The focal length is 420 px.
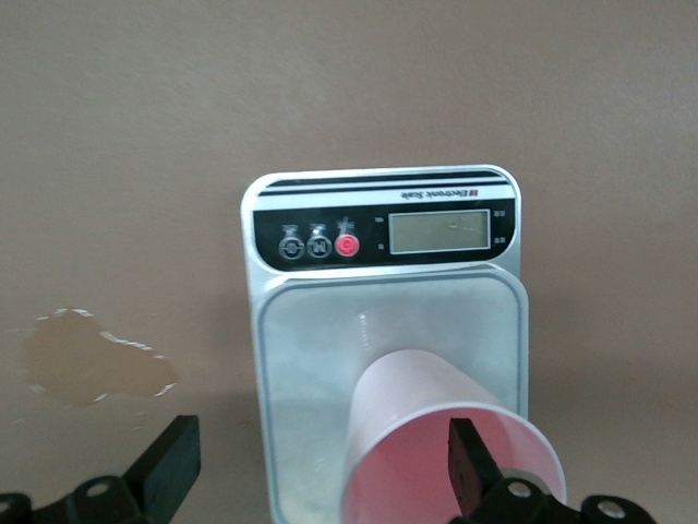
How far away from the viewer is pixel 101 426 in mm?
251

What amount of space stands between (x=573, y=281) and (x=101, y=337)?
0.280 meters

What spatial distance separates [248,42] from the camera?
0.223 meters

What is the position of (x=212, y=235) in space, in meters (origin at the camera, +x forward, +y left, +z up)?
(0.237, 0.079, 0.018)

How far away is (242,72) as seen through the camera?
0.225 meters

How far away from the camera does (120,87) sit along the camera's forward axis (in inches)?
8.76

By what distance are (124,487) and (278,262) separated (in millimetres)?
131

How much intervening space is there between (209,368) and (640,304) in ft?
0.870

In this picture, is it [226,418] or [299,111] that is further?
[226,418]

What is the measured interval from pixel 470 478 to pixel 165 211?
0.201 m

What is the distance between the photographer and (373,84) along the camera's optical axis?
230 millimetres

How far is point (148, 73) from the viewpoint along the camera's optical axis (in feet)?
0.730

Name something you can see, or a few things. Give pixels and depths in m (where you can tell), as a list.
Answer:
- pink cup (431,420)
- small silver kitchen scale (382,235): 0.223 m

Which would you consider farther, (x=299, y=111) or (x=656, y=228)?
(x=656, y=228)

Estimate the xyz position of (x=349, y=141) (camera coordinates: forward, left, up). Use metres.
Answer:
(0.234, 0.002, 0.069)

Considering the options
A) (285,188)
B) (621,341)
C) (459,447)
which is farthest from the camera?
(621,341)

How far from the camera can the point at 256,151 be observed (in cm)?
23.2

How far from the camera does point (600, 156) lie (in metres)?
0.243
